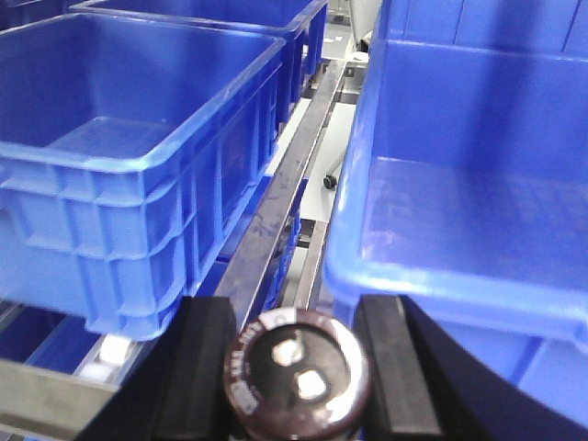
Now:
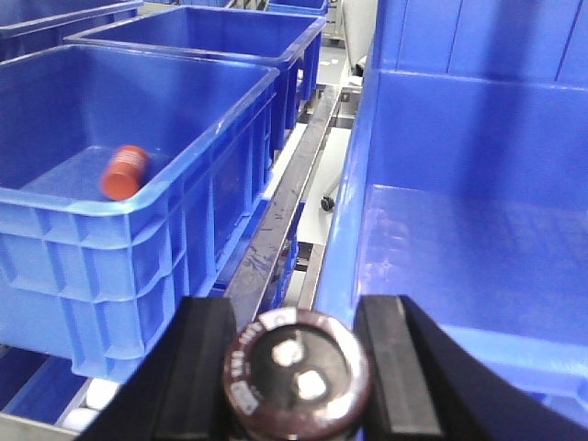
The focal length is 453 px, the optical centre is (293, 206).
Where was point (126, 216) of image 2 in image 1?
[140, 173]
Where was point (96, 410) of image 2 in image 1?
[109, 366]
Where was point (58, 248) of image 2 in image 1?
[73, 205]
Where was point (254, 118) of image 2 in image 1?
[261, 86]
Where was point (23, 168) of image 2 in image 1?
[31, 136]
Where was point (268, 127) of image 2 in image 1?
[274, 98]
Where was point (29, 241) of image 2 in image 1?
[45, 198]
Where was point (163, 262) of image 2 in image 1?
[174, 222]
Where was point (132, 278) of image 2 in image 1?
[145, 236]
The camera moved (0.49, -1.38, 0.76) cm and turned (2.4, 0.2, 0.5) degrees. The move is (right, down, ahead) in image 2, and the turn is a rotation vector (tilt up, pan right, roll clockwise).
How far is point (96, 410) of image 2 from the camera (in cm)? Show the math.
In image 1: (109, 366)
Lens distortion: small
Without the rotation = (109, 366) rotated by (-2.4, -0.2, -0.5) degrees = (106, 390)
Parallax in y = 390 - 410 = -20 px
Pixels from centre = 390 - 206 = 184 px
Depth = (focal length * move down - pixels from centre * move ahead) / parallax = (453 * (-1.38) - 184 * 0.76) / (-20) = (-625.14 - 139.84) / (-20) = -764.98 / (-20) = 38.2 cm
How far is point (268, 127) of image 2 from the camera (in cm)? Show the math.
In image 1: (274, 98)
Lens distortion: small
Without the rotation = (274, 98) rotated by (-2.4, -0.2, -0.5) degrees = (272, 118)
Parallax in y = 118 - 127 = -9 px, too small to triangulate
Depth by eye ~ 60.4 cm
